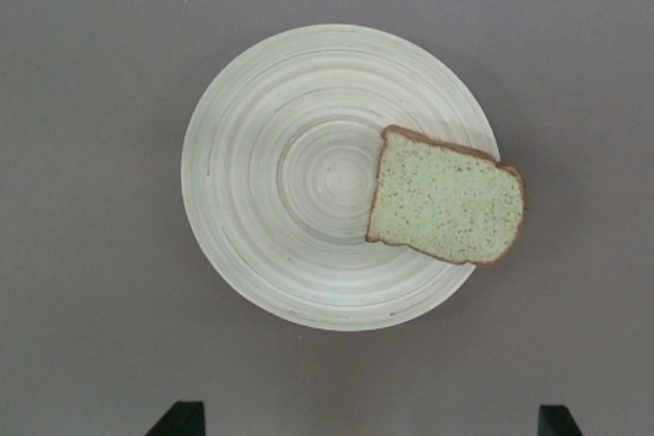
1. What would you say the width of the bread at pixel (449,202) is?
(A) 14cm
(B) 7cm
A
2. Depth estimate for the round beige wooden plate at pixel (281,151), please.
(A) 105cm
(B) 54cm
B
